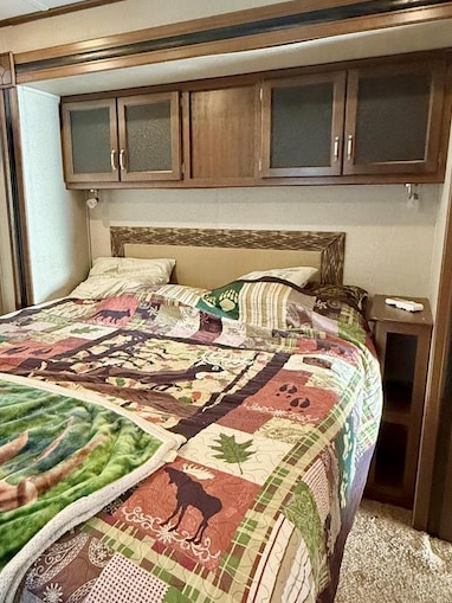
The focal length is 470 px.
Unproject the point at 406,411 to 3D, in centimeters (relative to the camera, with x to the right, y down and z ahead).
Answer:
(89, 56, 243)

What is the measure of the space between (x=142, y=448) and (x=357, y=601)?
1.13 metres

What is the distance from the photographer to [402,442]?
2.54 m

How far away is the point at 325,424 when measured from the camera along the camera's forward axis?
1.58m

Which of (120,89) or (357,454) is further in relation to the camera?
(120,89)

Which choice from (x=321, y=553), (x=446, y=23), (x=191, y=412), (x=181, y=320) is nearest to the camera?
(x=321, y=553)

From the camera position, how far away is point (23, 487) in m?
1.11

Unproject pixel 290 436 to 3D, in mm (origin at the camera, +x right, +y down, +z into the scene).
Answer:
(196, 424, 1476)

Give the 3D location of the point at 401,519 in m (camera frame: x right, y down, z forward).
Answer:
(0.85, 1.07, 2.33)

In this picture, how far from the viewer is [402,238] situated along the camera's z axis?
107 inches

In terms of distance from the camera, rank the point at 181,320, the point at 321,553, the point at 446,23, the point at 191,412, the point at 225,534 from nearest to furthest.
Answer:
the point at 225,534 → the point at 321,553 → the point at 191,412 → the point at 446,23 → the point at 181,320

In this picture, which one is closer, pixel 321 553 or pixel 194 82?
pixel 321 553

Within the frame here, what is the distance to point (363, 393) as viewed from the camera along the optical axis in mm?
1994

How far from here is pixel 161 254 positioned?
3324 mm

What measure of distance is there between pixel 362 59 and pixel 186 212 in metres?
1.35

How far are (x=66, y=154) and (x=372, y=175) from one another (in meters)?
2.05

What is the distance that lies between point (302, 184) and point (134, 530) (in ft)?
6.76

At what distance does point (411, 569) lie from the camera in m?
1.98

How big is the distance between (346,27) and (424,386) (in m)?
1.64

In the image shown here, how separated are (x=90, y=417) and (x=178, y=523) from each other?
1.83ft

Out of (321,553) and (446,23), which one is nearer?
(321,553)

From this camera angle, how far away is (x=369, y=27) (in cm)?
211

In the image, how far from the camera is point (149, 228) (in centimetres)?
334
